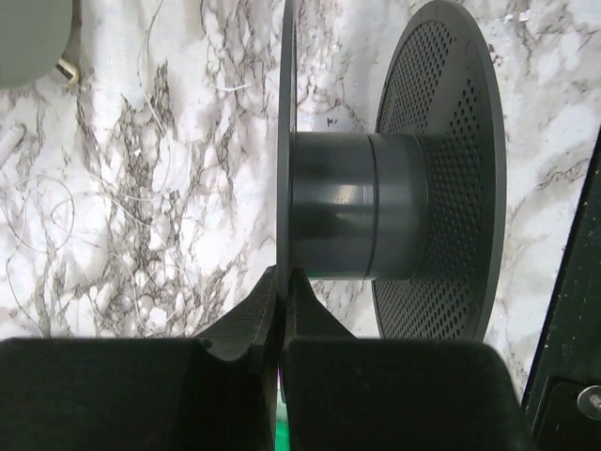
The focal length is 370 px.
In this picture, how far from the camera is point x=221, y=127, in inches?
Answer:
13.6 inches
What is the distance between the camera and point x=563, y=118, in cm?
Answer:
28.7 centimeters
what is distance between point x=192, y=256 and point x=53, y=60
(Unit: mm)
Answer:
214 millimeters
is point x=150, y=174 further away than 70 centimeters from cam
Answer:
No
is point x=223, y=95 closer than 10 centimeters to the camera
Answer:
No
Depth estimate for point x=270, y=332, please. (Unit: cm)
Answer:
8.3 centimeters
